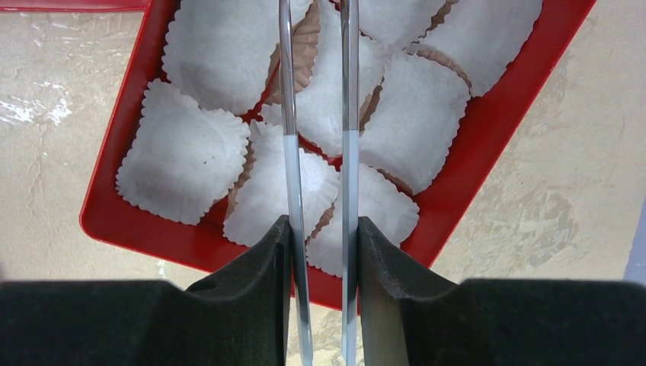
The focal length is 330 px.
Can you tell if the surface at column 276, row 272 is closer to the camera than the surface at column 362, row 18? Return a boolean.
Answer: true
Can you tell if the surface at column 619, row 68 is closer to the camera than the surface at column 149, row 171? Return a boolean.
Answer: false
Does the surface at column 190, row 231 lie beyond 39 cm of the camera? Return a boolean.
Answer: false
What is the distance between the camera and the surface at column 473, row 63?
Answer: It's roughly 22.0 cm from the lens.
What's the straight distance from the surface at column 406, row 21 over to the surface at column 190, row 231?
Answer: Roughly 19.3 cm.
